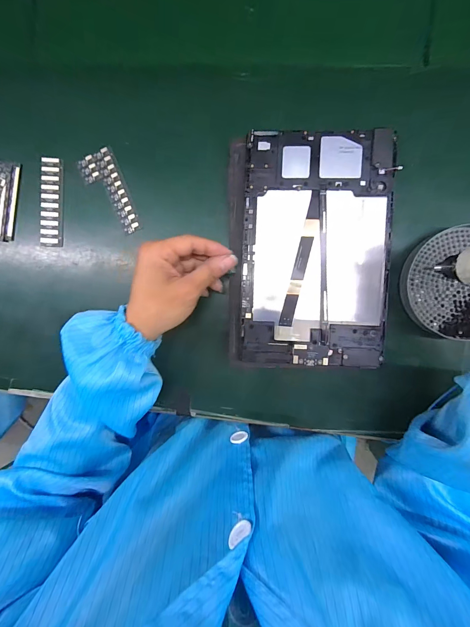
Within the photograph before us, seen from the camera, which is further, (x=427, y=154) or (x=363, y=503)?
(x=427, y=154)

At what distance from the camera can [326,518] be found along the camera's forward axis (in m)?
0.235

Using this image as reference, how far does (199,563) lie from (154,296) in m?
0.196

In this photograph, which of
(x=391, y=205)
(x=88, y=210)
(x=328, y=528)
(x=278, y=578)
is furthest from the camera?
(x=88, y=210)

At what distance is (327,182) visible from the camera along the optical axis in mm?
297

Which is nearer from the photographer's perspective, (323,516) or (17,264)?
(323,516)

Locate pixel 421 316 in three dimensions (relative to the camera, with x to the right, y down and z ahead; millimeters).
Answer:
(198, 3, 304)

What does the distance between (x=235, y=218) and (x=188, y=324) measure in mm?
128

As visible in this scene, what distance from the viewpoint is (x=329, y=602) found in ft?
0.588

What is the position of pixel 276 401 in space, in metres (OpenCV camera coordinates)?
(0.048, 0.102, 0.334)

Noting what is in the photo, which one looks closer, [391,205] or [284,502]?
[284,502]

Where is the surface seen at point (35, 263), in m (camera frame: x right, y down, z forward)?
(-0.236, -0.059, 0.341)

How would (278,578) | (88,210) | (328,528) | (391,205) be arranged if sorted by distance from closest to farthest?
1. (278,578)
2. (328,528)
3. (391,205)
4. (88,210)

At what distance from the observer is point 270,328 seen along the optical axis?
12.17 inches

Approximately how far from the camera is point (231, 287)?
31.4cm

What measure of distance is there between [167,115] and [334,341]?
0.316 meters

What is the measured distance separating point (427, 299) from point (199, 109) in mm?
324

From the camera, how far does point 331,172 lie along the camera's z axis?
297 mm

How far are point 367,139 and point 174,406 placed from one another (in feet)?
1.162

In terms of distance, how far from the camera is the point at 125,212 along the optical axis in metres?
0.330

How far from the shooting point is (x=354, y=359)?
0.304 metres

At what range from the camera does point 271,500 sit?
0.736 feet

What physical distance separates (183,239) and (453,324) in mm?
287
